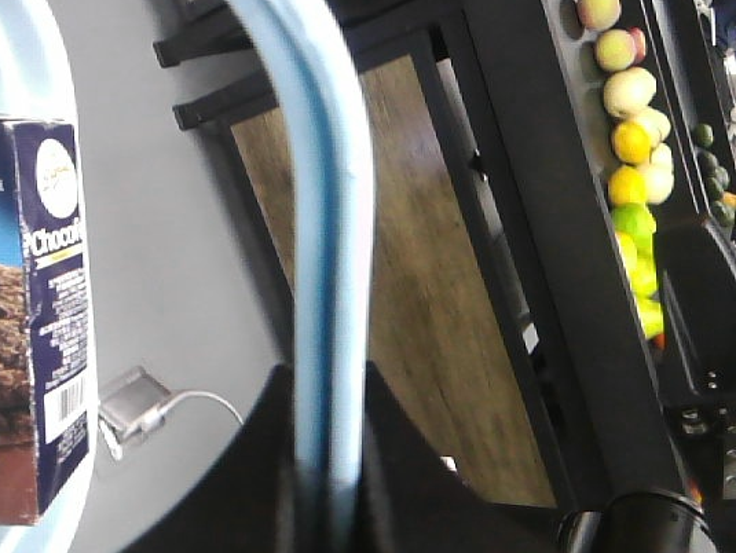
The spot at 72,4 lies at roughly 115.7 cm from the camera.
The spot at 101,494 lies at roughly 108.7 cm from the camera.
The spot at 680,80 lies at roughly 182.6 cm from the camera.
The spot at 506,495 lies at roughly 124.6 cm from the camera.
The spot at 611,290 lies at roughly 99.1 cm from the camera.
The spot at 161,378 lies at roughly 121.2 cm from the camera.
